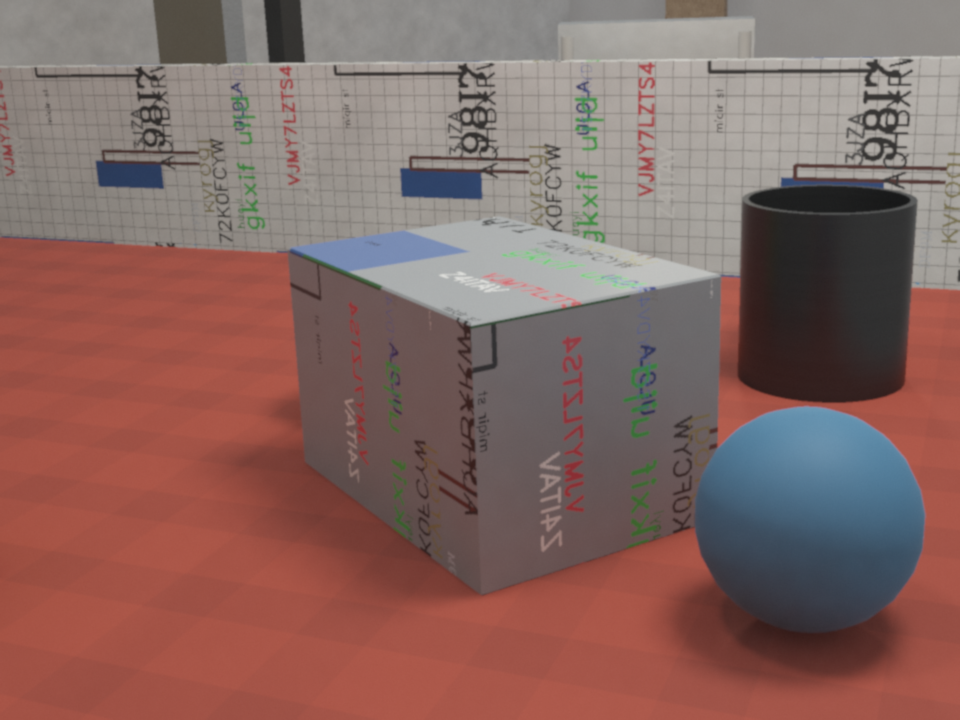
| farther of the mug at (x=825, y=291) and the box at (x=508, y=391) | The mug |
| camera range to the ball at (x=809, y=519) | 13.3 inches |
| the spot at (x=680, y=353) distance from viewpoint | 16.6 inches |
